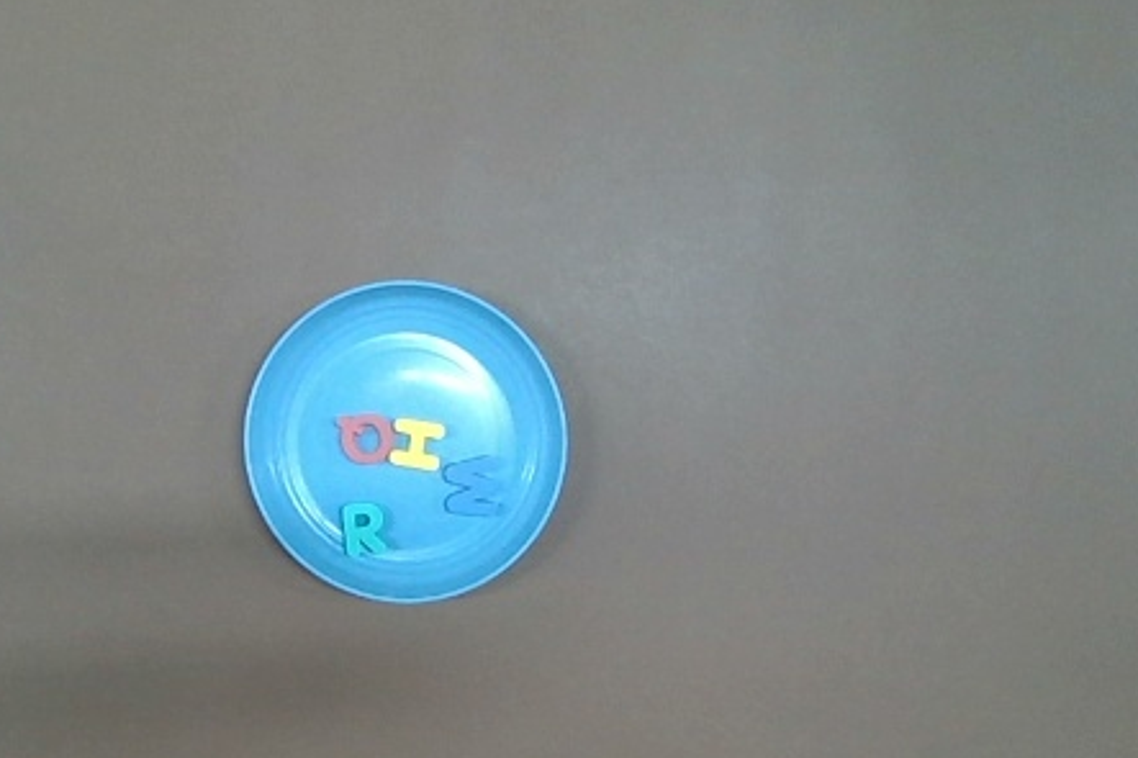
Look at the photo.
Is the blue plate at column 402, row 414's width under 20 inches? yes
